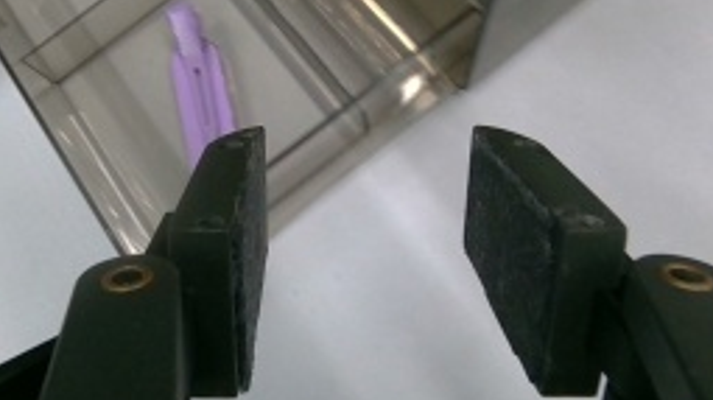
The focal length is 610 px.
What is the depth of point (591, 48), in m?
0.17
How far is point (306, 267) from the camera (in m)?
0.16
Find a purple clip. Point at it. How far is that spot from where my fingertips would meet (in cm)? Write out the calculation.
Where the fingertips would meet: at (368, 180), depth: about 11.2 cm
Purple clip: at (199, 82), depth: about 17.3 cm
Ahead = object depth - fingertip depth = 17.3 - 11.2 = 6.1 cm
Right of the fingertips: about -4.3 cm
Down from the fingertips: about -2.4 cm
Total distance = sqrt(ahead^2 + right^2 + down^2) = sqrt(6.1^2 + (-4.3)^2 + (-2.4)^2) = 7.8 cm
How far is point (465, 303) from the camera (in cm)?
15.2
